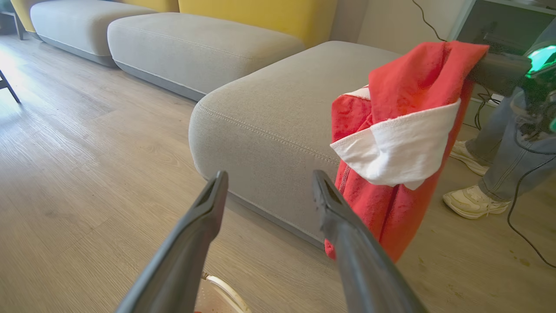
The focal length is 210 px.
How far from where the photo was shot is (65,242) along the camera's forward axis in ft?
1.87

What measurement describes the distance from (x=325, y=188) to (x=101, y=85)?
5.533 ft

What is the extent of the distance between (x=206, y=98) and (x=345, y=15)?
4.604 feet

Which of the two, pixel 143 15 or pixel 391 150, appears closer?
pixel 391 150

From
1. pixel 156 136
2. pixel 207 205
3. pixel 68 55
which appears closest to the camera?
pixel 207 205

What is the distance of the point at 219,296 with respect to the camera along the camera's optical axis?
1.314ft

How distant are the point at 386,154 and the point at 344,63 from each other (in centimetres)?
79.6

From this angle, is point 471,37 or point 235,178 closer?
point 235,178

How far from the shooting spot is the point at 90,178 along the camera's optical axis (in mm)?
749

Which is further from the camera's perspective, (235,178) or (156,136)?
(156,136)

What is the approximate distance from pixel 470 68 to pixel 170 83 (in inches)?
51.82

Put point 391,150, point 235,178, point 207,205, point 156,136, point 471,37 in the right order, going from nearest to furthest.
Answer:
point 207,205 < point 391,150 < point 235,178 < point 156,136 < point 471,37

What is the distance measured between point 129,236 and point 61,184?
0.37m

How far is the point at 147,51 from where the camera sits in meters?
1.15

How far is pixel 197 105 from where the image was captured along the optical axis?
565 mm

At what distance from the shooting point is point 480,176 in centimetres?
99.3

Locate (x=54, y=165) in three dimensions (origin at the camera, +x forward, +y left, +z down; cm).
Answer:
(77.4, 84.2, 6.1)

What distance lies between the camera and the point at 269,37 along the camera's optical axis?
1.17 meters

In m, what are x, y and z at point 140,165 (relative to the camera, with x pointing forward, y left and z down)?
(0.823, 0.531, 0.062)

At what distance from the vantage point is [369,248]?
0.211 feet

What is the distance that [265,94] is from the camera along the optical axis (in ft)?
1.88

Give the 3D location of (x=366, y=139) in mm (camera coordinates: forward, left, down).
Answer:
(202, -86, -10)

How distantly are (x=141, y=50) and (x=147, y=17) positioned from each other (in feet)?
1.04
